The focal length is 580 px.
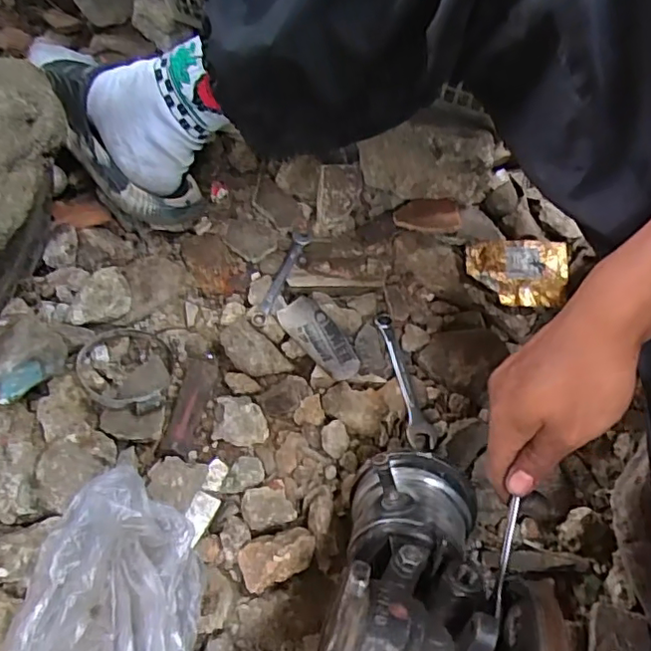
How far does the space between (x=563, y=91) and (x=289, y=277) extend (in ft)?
1.036

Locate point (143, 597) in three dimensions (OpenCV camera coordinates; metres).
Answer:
(-0.122, 0.183, 0.389)

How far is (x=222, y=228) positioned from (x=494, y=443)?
36.9cm

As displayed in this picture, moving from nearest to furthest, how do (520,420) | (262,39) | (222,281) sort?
(520,420), (262,39), (222,281)

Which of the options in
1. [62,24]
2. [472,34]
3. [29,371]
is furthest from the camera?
[62,24]

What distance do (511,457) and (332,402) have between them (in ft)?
0.628

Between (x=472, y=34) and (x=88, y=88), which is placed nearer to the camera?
(x=472, y=34)

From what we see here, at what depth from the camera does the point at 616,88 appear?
0.343 m

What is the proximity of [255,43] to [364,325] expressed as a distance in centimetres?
26.8

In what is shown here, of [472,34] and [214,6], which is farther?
[214,6]

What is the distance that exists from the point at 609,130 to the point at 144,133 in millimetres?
389

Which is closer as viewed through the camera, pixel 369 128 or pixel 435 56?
pixel 435 56

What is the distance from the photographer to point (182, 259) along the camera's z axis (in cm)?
59.1

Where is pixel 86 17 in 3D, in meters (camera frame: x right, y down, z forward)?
(-0.285, -0.367, 0.690)

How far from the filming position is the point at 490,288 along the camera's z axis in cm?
59.8

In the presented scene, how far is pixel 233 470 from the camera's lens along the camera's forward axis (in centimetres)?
48.5

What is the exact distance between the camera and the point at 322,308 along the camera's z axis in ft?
1.839

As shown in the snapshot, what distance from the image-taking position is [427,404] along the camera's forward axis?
535 mm

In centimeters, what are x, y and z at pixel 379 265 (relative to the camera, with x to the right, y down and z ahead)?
(5.8, -6.5, 62.2)

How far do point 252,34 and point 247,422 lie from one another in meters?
0.319

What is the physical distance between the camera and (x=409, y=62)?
0.437 metres

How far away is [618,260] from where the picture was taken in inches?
13.14

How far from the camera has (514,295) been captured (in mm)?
597
